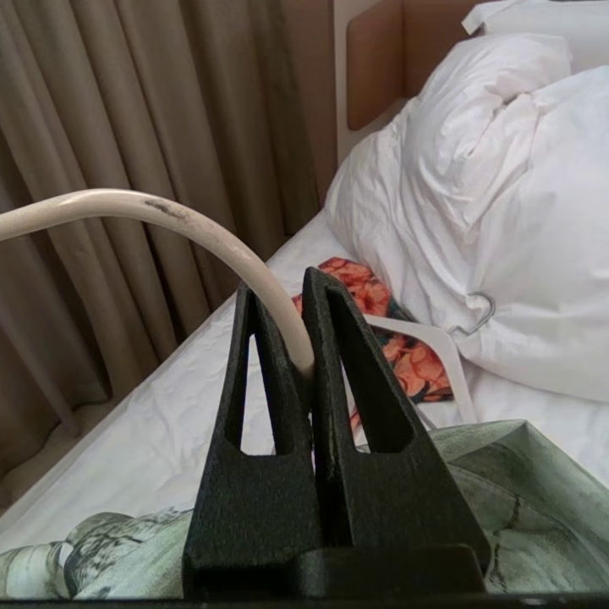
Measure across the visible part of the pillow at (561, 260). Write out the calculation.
Physical size ~ 58.9 cm
Opposite edges: (535, 386), (603, 67)
Size in pixels = sqrt((603 - 535)**2 + (386 - 67)**2) = 326 px
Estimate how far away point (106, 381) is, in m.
1.968
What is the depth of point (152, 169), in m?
1.748
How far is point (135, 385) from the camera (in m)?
1.875
